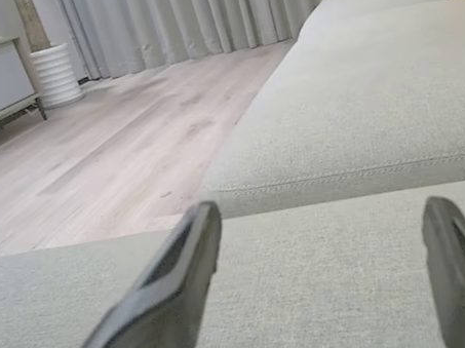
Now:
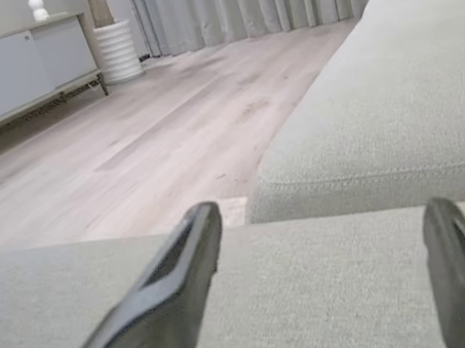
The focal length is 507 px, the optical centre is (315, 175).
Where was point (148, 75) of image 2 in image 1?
[88, 98]
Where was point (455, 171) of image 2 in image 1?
[369, 173]
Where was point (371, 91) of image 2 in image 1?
[300, 108]
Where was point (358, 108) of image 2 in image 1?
[289, 123]
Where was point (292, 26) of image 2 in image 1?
[232, 47]
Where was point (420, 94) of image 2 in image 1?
[341, 110]
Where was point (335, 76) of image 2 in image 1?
[270, 96]
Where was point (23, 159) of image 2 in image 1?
out of view
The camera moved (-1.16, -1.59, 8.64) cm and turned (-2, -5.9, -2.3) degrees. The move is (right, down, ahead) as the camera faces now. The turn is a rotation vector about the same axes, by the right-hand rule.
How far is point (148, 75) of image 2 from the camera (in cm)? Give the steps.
Same point in image 1: (88, 98)
Lens distortion: small
With the camera's turn undone = (88, 98) rotated by (2, 5.9, 2.3) degrees = (150, 75)
Disparity in x = 150 - 148 = 2 px, too small to triangulate
Depth by eye: about 323.4 cm
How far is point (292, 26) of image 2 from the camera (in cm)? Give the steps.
Same point in image 1: (232, 47)
Lens distortion: small
With the camera's turn undone = (232, 47) rotated by (2, 5.9, 2.3) degrees = (290, 27)
Disparity in x = 290 - 292 = -2 px, too small to triangulate
Depth by eye: about 357.7 cm
